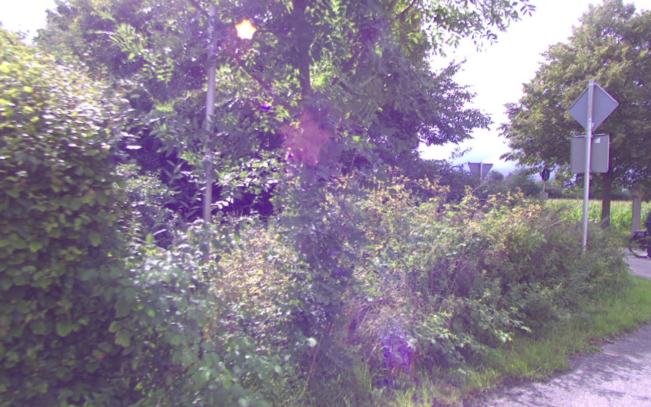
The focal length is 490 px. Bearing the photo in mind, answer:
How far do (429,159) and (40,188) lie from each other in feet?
28.4

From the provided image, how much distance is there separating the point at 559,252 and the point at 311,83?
507 cm

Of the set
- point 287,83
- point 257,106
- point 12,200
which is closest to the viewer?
point 12,200

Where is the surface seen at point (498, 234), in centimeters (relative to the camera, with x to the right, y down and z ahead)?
(198, 34, 571)

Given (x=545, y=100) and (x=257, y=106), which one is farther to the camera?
(x=545, y=100)

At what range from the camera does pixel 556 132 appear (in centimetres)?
2079

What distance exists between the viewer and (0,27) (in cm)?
272

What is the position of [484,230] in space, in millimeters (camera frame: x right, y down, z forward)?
(1734, 289, 5442)

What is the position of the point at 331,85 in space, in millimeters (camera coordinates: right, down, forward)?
(42, -822, 3566)

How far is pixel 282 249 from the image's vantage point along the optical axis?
145 inches

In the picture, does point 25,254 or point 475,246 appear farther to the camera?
point 475,246

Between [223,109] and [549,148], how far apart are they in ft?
68.2

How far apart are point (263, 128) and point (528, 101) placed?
21650 mm

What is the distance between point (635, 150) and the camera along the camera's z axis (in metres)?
19.4

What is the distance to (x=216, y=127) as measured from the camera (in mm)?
3600

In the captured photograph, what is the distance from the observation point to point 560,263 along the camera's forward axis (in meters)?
7.14

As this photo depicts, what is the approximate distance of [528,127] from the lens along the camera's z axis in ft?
69.9

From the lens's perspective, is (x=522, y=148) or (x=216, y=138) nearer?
(x=216, y=138)

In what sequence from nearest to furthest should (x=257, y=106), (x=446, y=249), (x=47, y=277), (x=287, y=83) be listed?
(x=287, y=83) < (x=257, y=106) < (x=446, y=249) < (x=47, y=277)

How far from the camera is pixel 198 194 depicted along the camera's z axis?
9.53 feet

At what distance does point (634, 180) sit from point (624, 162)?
317 centimetres

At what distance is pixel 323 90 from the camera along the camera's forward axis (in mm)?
3296

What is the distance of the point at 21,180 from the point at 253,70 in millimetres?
1546
